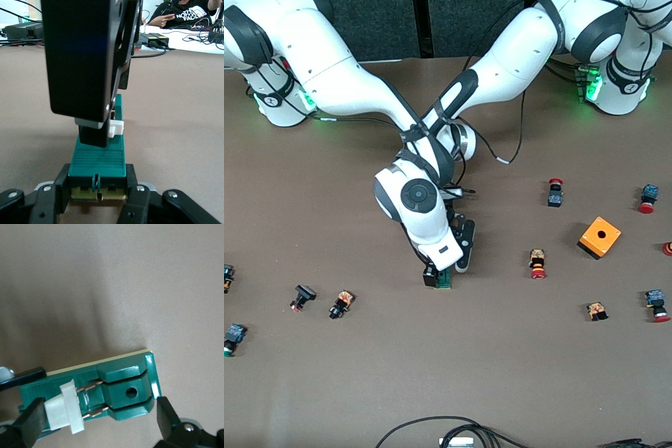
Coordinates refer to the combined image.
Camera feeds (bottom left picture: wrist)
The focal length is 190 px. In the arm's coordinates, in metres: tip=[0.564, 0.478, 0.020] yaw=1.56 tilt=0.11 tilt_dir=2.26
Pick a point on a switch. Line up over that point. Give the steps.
Switch: pixel (124, 387)
Going straight down, the gripper lands at: (101, 403)
Error right in the image ≈ 0.018 m
Error up in the image ≈ 0.018 m
Image right, in the arm's axes = (cos(yaw), sin(yaw)) = (cos(1.56), sin(1.56)) = (0.011, 1.000)
Image up, in the arm's axes = (-sin(yaw), cos(yaw)) = (-1.000, 0.011)
Move = error right × image right + error up × image up = 0.018 × (0.011, 1.000) + 0.018 × (-1.000, 0.011) = (-0.018, 0.018) m
Goal = tip + move = (0.564, 0.478) + (-0.018, 0.018) = (0.546, 0.496) m
Length of the move = √((-0.018)² + 0.018²) = 0.025 m
Lined up before the move (within 0.02 m)? 0.025 ≥ 0.02, so no
